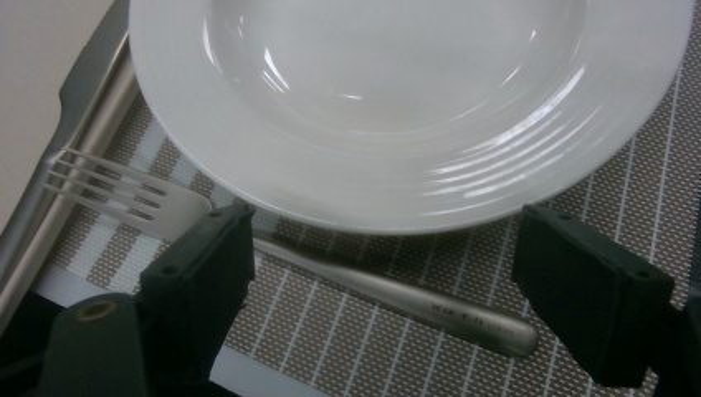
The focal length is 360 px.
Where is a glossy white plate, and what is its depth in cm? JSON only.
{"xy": [414, 106], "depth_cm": 14.9}
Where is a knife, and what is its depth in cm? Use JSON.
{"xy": [75, 106], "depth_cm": 17.3}
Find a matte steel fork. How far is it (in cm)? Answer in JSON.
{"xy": [410, 296], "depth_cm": 13.4}
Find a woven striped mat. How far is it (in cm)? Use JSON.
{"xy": [627, 191], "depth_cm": 13.7}
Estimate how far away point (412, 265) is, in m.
0.141
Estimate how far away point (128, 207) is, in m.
0.157
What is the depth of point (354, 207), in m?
0.114
